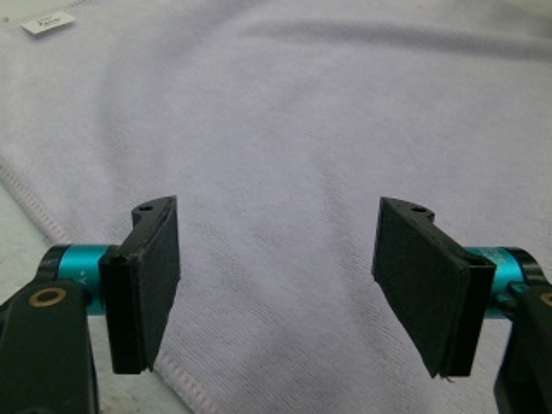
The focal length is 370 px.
Let me know the depth of the surface at x=154, y=87. (in mm)
Looks like 207 mm.

Looking at this photo, what's the depth of the surface at x=214, y=192? (in mm)
It's roughly 167 mm from the lens.

Depth estimate for the towel at x=307, y=130, please. (in mm)
That's 200 mm.

How far is the surface at x=319, y=154 from me, looking through this camera? (in mm)
About 190 mm from the camera.

